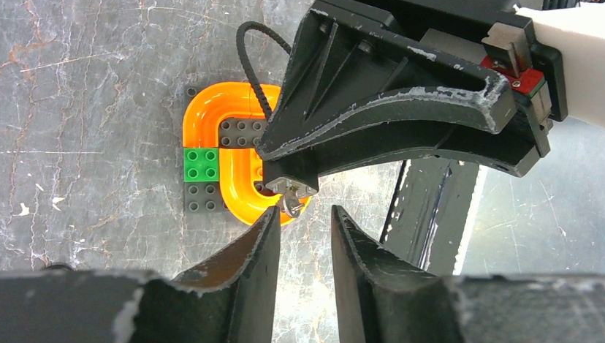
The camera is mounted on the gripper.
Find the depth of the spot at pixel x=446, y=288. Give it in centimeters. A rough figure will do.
Roughly 3 cm.

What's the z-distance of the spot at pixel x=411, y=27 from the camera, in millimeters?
Roughly 128 mm.

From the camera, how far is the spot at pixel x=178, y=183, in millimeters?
Roughly 317 mm.

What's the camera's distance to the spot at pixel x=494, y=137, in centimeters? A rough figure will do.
Roughly 13 cm.

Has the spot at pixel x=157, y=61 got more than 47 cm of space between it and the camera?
No.

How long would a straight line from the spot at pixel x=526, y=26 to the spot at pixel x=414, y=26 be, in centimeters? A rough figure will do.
Roughly 5 cm.

